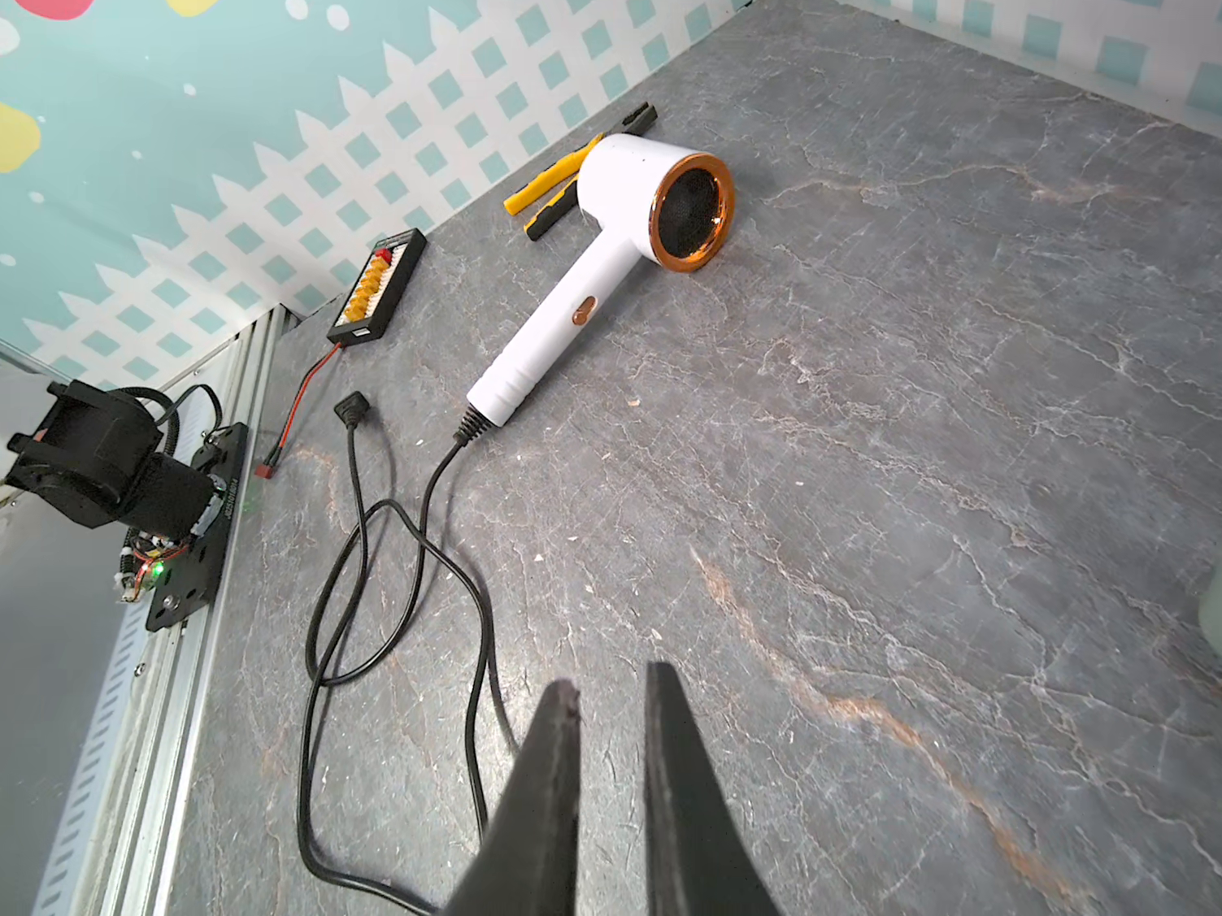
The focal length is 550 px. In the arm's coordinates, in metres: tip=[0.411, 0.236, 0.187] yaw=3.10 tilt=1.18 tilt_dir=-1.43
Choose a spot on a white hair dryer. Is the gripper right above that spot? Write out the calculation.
White hair dryer: pixel (618, 219)
Where the gripper would land: (775, 818)
Error right in the picture ≈ -0.040 m
Error up in the picture ≈ 0.331 m
Picture right, in the arm's axes = (cos(yaw), sin(yaw)) = (cos(3.10), sin(3.10)) = (-0.999, 0.042)
Picture up, in the arm's axes = (-sin(yaw), cos(yaw)) = (-0.042, -0.999)
Move = error right * picture right + error up * picture up = -0.040 * (-0.999, 0.042) + 0.331 * (-0.042, -0.999) = (0.026, -0.332) m
New position = tip + move = (0.411, 0.236) + (0.026, -0.332) = (0.437, -0.096) m
Length of the move = sqrt(0.026^2 + (-0.332)^2) = 0.333 m
Lined up (within 0.02 m)? 0.333 >= 0.02, so no
